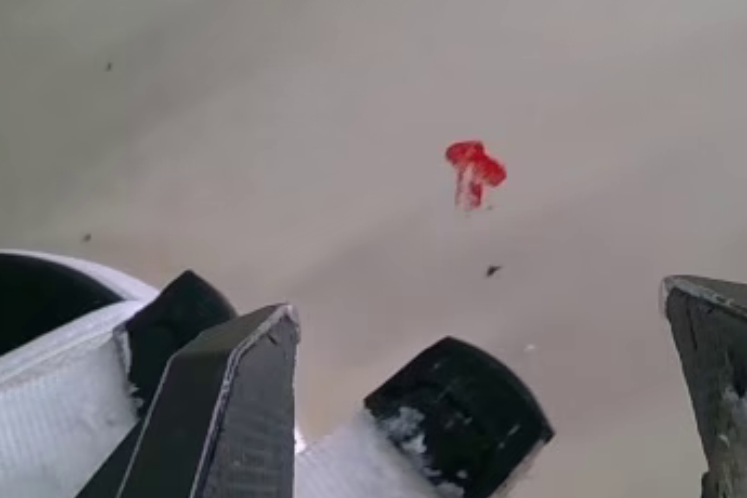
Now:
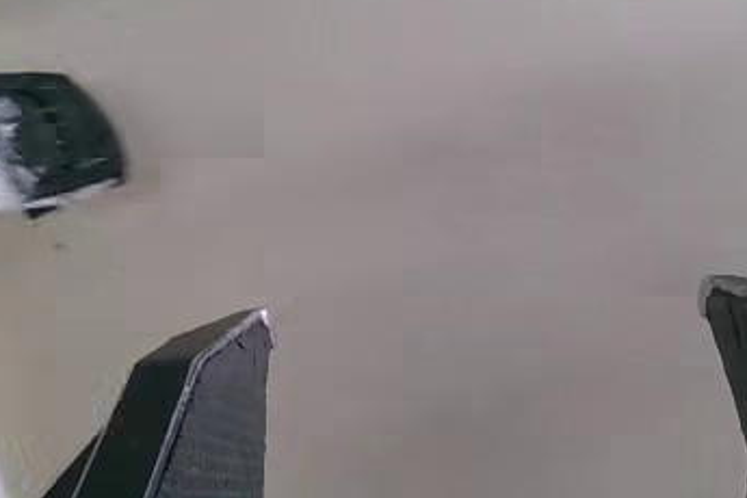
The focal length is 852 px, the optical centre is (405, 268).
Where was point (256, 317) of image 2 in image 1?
on the gripper
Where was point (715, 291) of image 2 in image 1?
on the gripper
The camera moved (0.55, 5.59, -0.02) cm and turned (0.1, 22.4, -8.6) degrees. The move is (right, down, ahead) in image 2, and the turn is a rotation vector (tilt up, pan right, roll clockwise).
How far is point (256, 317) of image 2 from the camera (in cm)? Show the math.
Same point in image 1: it moves with the camera, so can't triangulate
Estimated depth: about 9.9 cm
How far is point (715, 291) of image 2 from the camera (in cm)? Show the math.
Same point in image 1: it moves with the camera, so can't triangulate
Estimated depth: about 9.9 cm
